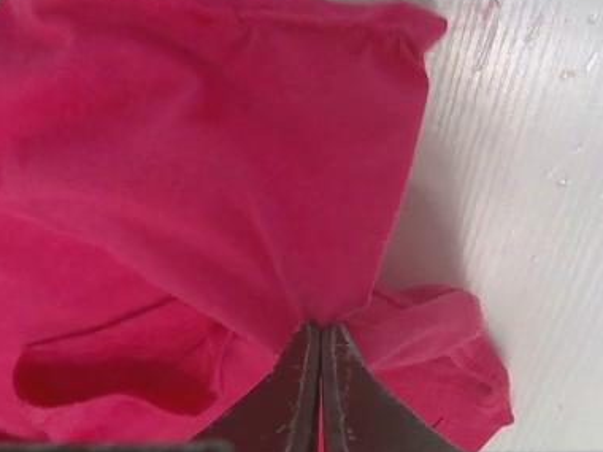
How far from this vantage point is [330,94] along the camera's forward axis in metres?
0.218

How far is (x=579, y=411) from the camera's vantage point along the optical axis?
10.86 inches

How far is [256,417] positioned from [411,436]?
2.3cm

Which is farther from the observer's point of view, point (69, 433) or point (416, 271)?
point (69, 433)

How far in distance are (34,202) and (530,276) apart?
0.194 meters

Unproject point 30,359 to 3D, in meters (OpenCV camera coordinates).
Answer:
(-0.127, 0.063, 0.292)

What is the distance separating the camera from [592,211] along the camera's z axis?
23.4 centimetres

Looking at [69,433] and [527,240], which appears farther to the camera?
[69,433]

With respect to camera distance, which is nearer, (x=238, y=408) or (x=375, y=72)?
(x=238, y=408)

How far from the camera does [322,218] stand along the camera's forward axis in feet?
0.706

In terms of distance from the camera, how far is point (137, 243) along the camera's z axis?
22.7 centimetres

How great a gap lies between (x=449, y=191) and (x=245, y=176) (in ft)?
0.261

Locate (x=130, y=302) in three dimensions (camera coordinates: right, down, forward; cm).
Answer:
(-7.5, 3.4, 27.4)

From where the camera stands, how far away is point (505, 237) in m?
0.243

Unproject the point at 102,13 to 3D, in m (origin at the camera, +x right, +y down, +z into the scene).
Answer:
(-0.067, -0.071, 0.215)

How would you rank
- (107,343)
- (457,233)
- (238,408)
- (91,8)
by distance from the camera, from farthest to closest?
(107,343) → (457,233) → (91,8) → (238,408)

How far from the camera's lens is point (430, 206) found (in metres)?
0.242

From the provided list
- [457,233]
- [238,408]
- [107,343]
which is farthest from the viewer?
[107,343]

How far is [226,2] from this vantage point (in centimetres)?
21.4

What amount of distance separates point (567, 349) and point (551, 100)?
0.111 metres

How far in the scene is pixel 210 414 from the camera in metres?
0.279

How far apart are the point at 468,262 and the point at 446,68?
78 millimetres

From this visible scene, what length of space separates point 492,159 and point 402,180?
3.8 cm
